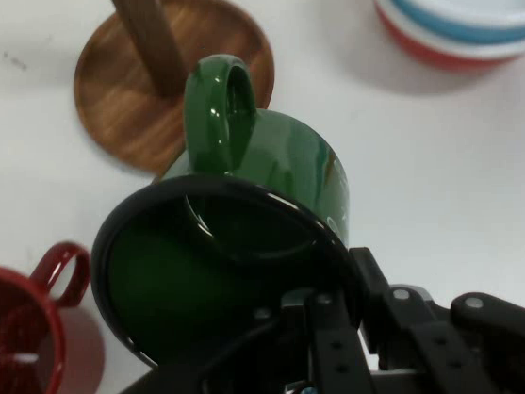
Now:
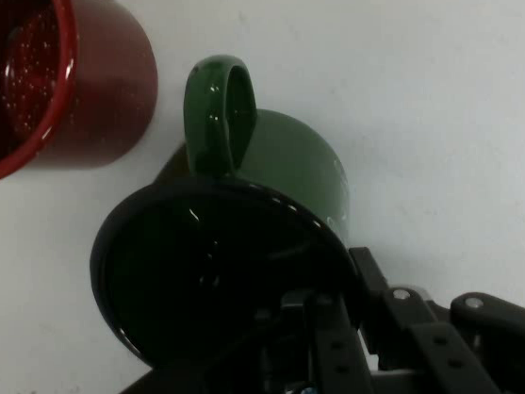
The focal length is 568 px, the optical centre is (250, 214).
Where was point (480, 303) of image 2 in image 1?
on the gripper
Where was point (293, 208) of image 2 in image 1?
moved
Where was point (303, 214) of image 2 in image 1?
moved
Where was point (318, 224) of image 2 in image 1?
moved
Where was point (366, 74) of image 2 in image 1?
hidden
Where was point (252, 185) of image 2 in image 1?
moved
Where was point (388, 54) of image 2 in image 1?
hidden
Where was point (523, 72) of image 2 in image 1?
hidden
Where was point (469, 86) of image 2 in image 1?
hidden
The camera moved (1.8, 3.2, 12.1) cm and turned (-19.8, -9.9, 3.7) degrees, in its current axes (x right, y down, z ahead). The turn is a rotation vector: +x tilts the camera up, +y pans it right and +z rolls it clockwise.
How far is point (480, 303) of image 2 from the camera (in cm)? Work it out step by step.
Match in image 1: it moves with the camera, so can't triangulate
Estimated depth ≈ 14.6 cm
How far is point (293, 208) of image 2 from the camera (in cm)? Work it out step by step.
Match in image 1: it moved, so can't triangulate
Estimated depth ≈ 15.9 cm
